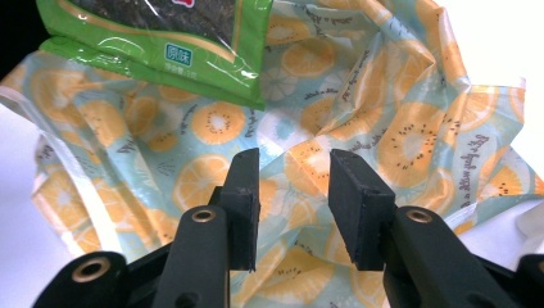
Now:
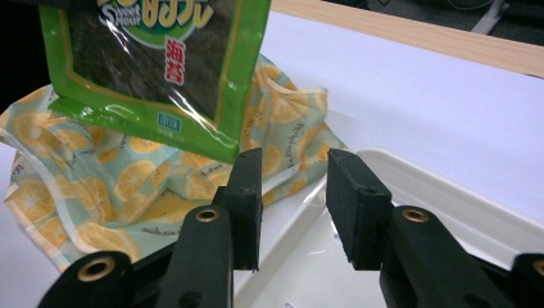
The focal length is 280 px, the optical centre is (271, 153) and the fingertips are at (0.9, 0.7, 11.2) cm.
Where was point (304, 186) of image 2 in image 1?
[470, 228]
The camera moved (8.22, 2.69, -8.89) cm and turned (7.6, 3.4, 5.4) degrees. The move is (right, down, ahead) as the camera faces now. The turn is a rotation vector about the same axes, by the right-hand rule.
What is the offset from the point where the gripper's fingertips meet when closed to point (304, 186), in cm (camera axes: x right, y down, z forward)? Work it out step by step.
In image 1: (470, 228)
Lens distortion: small
Without the rotation = (470, 228) rotated by (-7.6, -3.4, -5.4) degrees = (461, 247)
Shift in x = 461 − 304 = 157 px
Pixels from centre = 461 − 271 = 190 px
Depth = (focal length × move right − pixels from centre × move ahead) / shift = (280 × 8.22 − 190 × (-8.89)) / 157 = (2301.6 − (-1689.1)) / 157 = 3990.7 / 157 = 25.4 cm
Right of the camera = (x − centre x) × depth / focal length = (304 − 271) × 25.4 / 280 = 3.0 cm
Down from the camera = (y − centre y) × depth / focal length = (186 − 153) × 25.4 / 280 = 3.0 cm
Offset = (right, down, depth) − fingertips = (3.0, 3.0, 25.4) − (0.9, 0.7, 11.2) = (2.1, 2.3, 14.2) cm
Would the fingertips close on that exact spot? no
